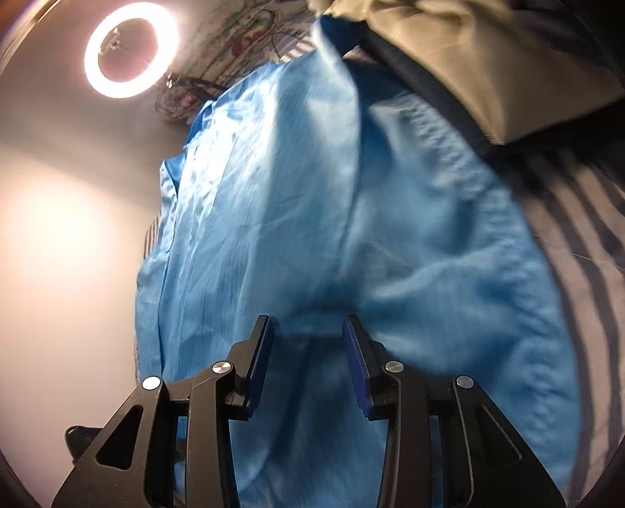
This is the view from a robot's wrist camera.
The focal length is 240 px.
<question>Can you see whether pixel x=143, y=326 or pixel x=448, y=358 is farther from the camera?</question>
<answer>Pixel x=143, y=326</answer>
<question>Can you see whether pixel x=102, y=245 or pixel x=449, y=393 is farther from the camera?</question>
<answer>Pixel x=102, y=245</answer>
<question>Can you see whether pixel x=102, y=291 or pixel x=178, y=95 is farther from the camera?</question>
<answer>Pixel x=178, y=95</answer>
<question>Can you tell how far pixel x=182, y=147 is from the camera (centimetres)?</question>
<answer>Roughly 98.5 cm</answer>
